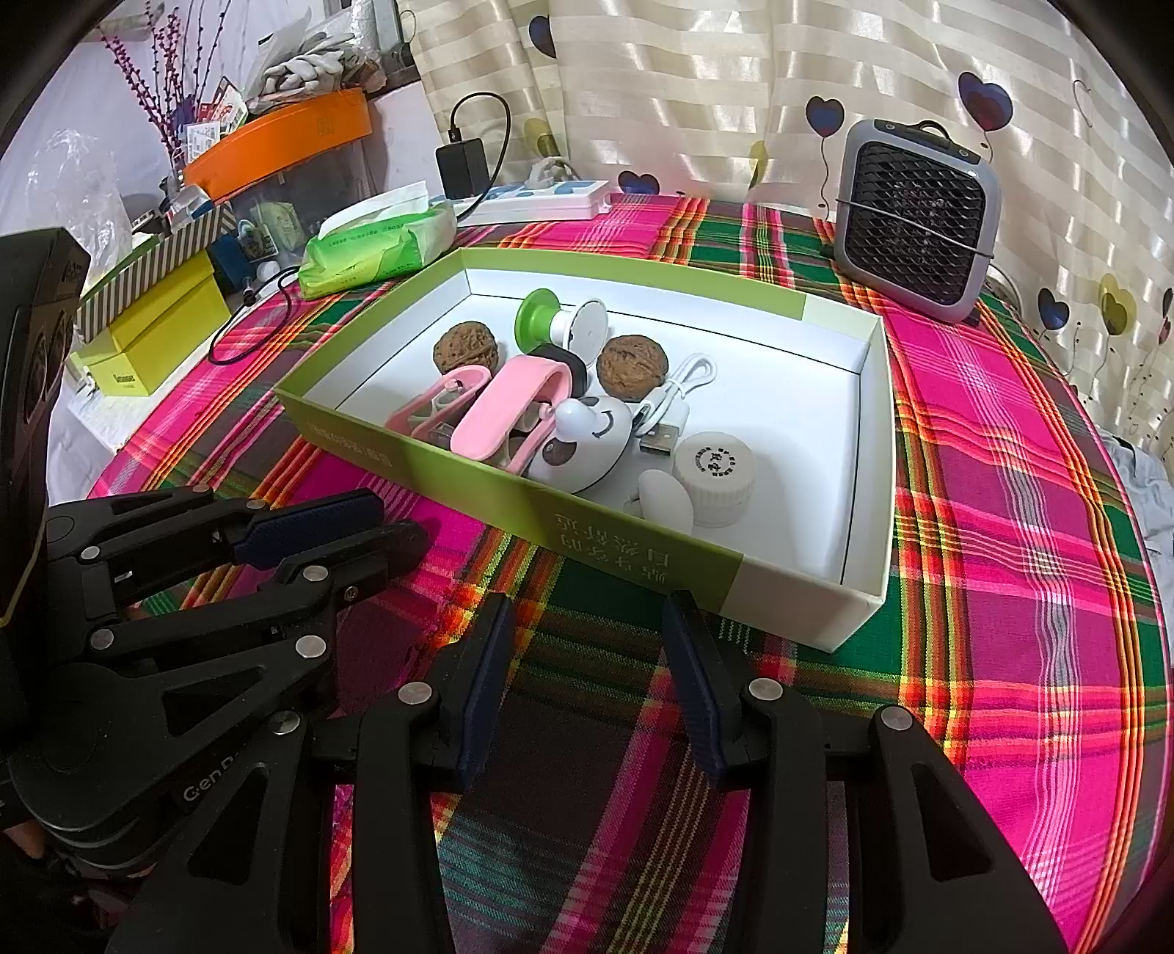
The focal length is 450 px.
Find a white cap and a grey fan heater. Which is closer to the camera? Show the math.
White cap: at (715, 468), depth ≈ 13.5 cm
Grey fan heater: at (919, 203), depth ≈ 18.3 cm
Comparison: 13.5 < 18.3
Closer to the camera: white cap
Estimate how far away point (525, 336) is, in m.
0.20
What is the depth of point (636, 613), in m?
0.13
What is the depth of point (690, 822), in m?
0.09
